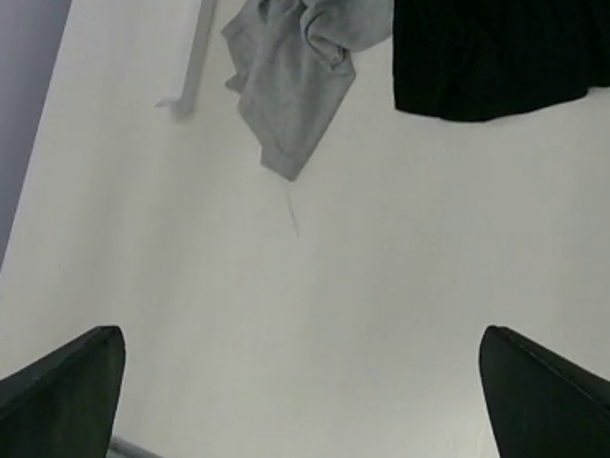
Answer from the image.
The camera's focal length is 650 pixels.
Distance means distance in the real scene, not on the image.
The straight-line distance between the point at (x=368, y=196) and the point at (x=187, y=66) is 27.2 centimeters.
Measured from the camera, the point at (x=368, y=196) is 52.4 centimeters away.
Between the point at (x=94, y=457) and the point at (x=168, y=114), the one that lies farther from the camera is the point at (x=168, y=114).
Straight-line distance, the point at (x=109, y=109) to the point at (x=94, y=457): 70.8 centimeters.
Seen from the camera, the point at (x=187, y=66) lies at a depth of 67.7 centimeters.
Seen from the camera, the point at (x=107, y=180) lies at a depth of 74.9 centimeters.
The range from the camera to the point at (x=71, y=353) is 12.0 centimeters.
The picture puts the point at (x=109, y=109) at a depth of 78.0 centimeters.
